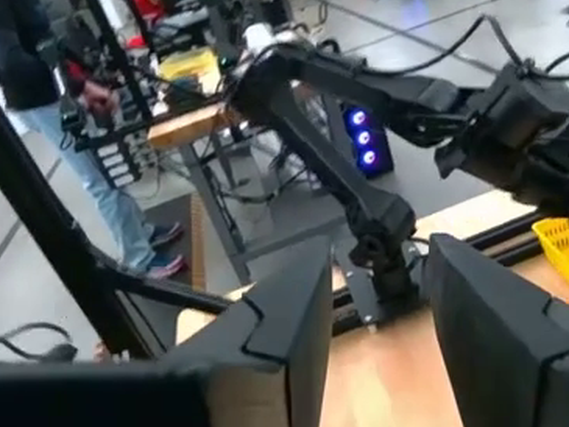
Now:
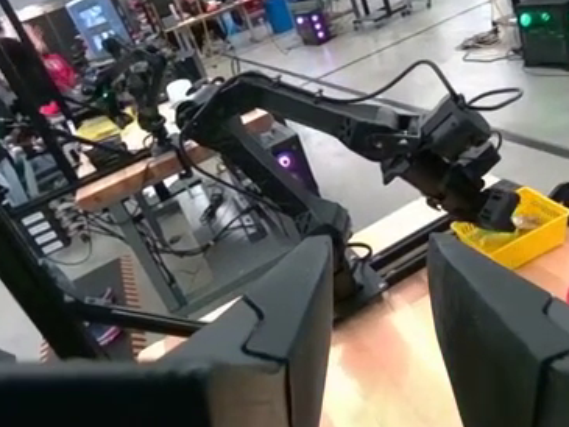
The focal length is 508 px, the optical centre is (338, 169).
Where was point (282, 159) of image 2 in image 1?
[357, 116]
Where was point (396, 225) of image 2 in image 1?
[466, 218]
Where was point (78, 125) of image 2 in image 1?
[161, 60]
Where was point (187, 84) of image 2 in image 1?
[266, 30]
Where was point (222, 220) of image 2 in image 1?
[290, 170]
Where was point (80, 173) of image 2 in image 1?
[155, 111]
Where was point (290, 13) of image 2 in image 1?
out of view
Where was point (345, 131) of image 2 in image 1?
moved
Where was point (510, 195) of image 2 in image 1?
moved
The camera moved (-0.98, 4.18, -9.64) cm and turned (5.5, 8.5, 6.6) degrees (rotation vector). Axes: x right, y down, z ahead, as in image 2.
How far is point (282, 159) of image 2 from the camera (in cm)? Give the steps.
Same point in image 1: (357, 116)
Lens distortion: small
With the camera's turn undone = (357, 116) rotated by (-5.5, -8.5, -6.6) degrees = (278, 167)
Parallax in y = 167 − 159 = 8 px, too small to triangulate
Estimated depth ≈ 264.3 cm
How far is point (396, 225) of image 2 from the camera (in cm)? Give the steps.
Same point in image 1: (466, 218)
Lens distortion: small
With the camera's turn undone = (466, 218) rotated by (-5.5, -8.5, -6.6) degrees = (397, 255)
Parallax in y = 255 − 225 = 30 px
Pixels from centre = 255 − 169 = 86 px
Depth = (focal length × move down − pixels from centre × move ahead) ÷ parallax = (508 × 4.18 − 86 × (-9.64)) ÷ 30 = (2123.44 − (-829.04)) ÷ 30 = 2952.48 ÷ 30 = 98.4 cm
